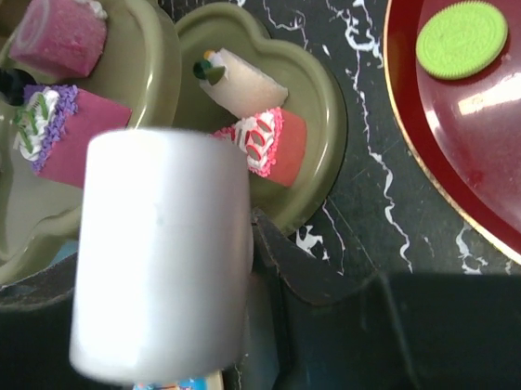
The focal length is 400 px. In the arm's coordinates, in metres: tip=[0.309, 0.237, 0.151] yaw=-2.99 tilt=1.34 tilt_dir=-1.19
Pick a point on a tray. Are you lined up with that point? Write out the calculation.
Tray: pixel (505, 129)
Going straight down, the gripper lands at: (361, 258)
Gap right in the image ~ 0.087 m
Gap up in the image ~ 0.052 m
Image right, in the arm's axes = (cos(yaw), sin(yaw)) = (cos(-2.99), sin(-2.99)) = (-0.989, -0.151)
Image up, in the arm's axes = (-sin(yaw), cos(yaw)) = (0.151, -0.989)
Move = gap right * image right + gap up * image up = 0.087 * (-0.989, -0.151) + 0.052 * (0.151, -0.989) = (-0.078, -0.065) m
New position = tip + move = (0.309, 0.237) + (-0.078, -0.065) = (0.231, 0.172) m
Length of the move = sqrt((-0.078)**2 + (-0.065)**2) = 0.102 m
Lined up (within 0.02 m)? 0.102 >= 0.02, so no
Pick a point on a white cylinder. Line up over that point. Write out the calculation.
White cylinder: pixel (166, 234)
Going straight down, the gripper lands at: (361, 258)
Gap right in the image ~ 0.044 m, ignoring height (the point only appears left of the landing spot because of the viewpoint)
Gap up in the image ~ -0.021 m, ignoring height (the point only appears above the landing spot because of the viewpoint)
Image right, in the arm's axes = (cos(yaw), sin(yaw)) = (cos(-2.99), sin(-2.99)) = (-0.989, -0.151)
Image up, in the arm's axes = (-sin(yaw), cos(yaw)) = (0.151, -0.989)
Move = gap right * image right + gap up * image up = 0.044 * (-0.989, -0.151) + (-0.021) * (0.151, -0.989) = (-0.047, 0.014) m
New position = tip + move = (0.309, 0.237) + (-0.047, 0.014) = (0.262, 0.251) m
Length of the move = sqrt((-0.047)**2 + 0.014**2) = 0.049 m
Lined up to begin with (within 0.02 m)? 0.049 >= 0.02, so no
